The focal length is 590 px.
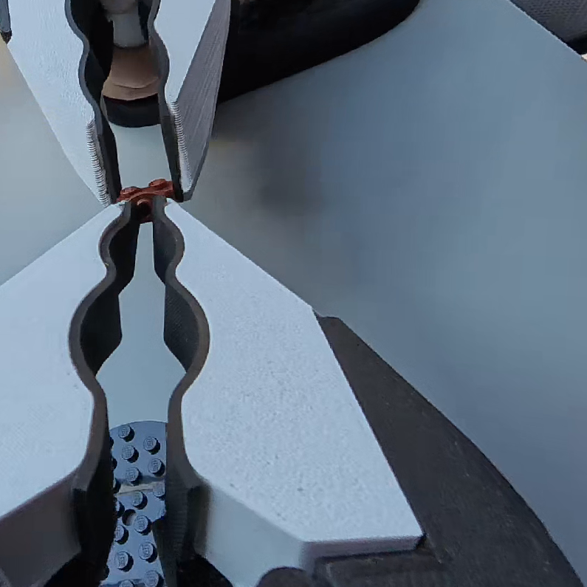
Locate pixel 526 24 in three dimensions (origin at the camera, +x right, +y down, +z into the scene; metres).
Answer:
(0.096, -0.120, 0.290)

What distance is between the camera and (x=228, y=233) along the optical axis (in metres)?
0.251

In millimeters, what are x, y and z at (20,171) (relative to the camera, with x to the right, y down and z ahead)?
(-162, -72, 320)

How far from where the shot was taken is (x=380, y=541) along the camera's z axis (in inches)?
2.76

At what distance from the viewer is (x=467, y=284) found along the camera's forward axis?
0.702 ft

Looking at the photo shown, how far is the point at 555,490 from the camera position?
173 mm

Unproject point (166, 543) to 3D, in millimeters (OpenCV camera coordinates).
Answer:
(-39, 73, 175)

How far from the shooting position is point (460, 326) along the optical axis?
20.5cm

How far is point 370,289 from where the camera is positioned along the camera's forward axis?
0.723ft

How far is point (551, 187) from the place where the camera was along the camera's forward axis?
232 mm

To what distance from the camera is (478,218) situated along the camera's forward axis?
0.753 feet

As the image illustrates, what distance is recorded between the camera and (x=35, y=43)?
159 millimetres
